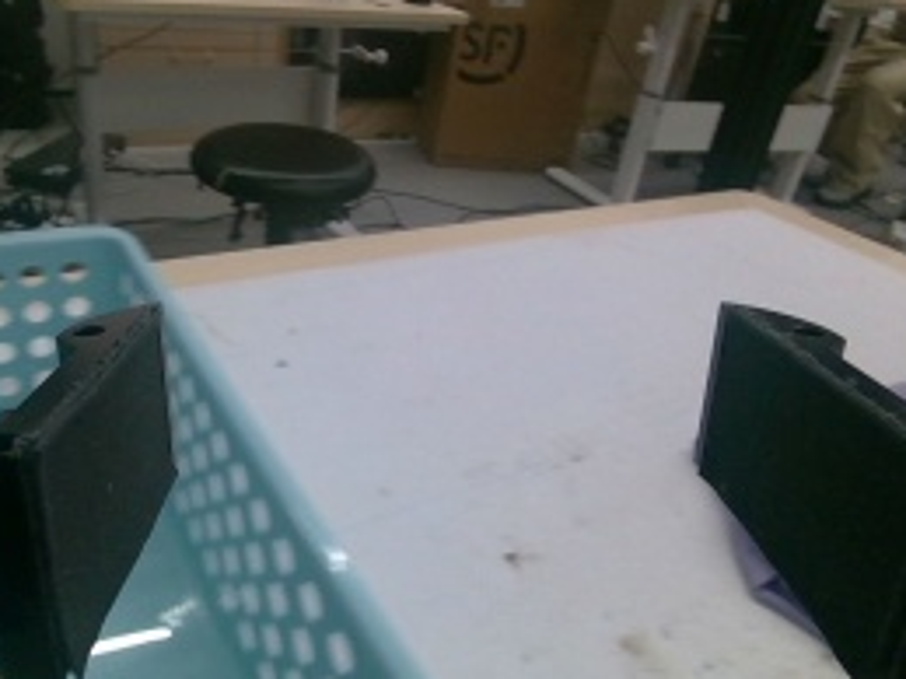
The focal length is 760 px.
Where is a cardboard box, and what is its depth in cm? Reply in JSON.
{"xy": [512, 64], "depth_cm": 256.9}
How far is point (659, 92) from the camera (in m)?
2.248
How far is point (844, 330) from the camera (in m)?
0.495
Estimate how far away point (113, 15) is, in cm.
122.5
